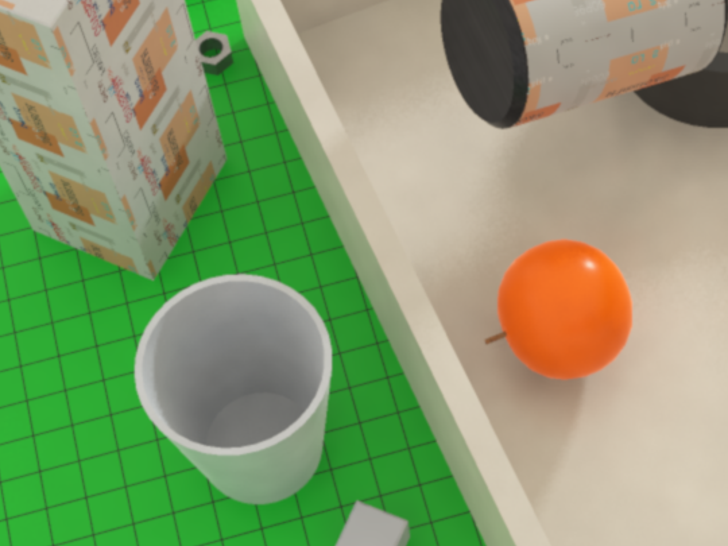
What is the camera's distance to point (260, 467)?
619 mm

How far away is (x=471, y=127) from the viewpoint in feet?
2.517

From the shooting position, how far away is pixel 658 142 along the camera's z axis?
2.481 feet

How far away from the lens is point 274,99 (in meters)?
0.785

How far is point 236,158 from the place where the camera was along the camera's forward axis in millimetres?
771

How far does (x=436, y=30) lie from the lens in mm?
796

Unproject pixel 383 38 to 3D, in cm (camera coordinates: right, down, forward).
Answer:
(1.0, -12.3, 79.6)

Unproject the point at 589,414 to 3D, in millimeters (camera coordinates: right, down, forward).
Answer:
(104, 65, 691)

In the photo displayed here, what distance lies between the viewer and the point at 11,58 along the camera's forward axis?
0.599 metres

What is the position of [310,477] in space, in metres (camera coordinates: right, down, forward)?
(-0.024, 0.094, 0.687)

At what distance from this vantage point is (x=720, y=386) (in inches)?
27.29

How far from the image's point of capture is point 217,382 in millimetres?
685
